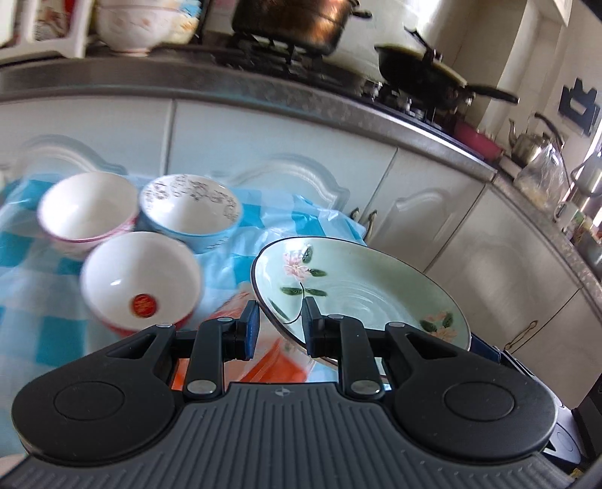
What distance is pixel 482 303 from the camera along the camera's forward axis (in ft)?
2.084

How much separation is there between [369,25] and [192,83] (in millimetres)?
771

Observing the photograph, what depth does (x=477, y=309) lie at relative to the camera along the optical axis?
2.125ft

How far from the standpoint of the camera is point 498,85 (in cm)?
69.2

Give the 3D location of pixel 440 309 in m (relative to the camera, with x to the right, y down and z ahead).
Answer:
(0.117, 0.054, 0.187)

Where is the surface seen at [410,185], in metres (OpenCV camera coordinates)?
(0.265, -0.120, 0.562)

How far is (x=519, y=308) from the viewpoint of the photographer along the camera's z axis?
1.738ft

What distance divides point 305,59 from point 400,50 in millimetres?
262

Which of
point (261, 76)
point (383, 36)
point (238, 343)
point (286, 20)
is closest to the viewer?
point (238, 343)

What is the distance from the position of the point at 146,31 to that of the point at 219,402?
1.246 ft

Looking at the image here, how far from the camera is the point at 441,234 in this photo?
735 millimetres

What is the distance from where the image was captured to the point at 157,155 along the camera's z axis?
35.8 centimetres

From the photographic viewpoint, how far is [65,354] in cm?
16.0

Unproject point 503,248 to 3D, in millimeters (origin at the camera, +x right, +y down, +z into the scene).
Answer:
(585, 23, 594)

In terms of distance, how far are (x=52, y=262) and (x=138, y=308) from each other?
5.08 inches

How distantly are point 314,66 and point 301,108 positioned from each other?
0.896 feet

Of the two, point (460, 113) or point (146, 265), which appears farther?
point (460, 113)

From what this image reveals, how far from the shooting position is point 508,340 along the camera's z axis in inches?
21.41

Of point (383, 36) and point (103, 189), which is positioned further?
point (383, 36)

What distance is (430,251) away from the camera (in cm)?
77.1

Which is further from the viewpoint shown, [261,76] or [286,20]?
[286,20]

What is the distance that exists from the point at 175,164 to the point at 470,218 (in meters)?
0.774

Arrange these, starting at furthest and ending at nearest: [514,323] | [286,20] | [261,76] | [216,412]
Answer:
1. [514,323]
2. [286,20]
3. [261,76]
4. [216,412]
